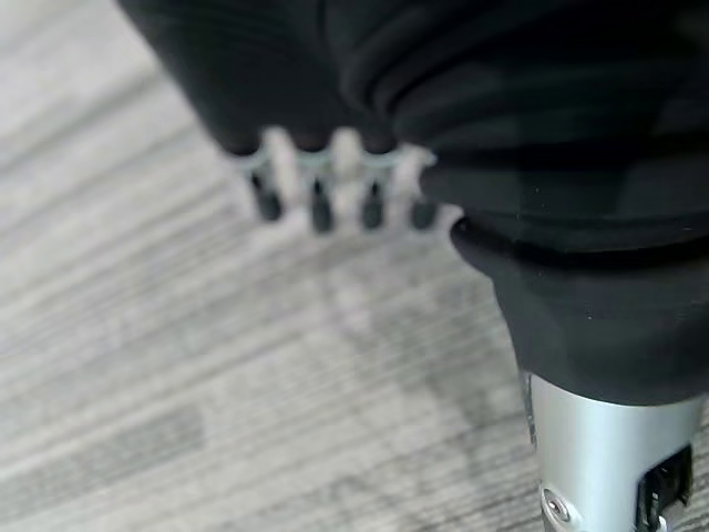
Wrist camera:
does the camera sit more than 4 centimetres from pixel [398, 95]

Yes

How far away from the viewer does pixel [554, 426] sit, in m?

0.096 metres

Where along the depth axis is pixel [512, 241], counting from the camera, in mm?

76 millimetres

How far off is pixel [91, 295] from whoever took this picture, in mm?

355 millimetres

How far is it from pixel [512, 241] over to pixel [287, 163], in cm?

30.9 centimetres

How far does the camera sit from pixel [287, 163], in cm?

34.3 centimetres

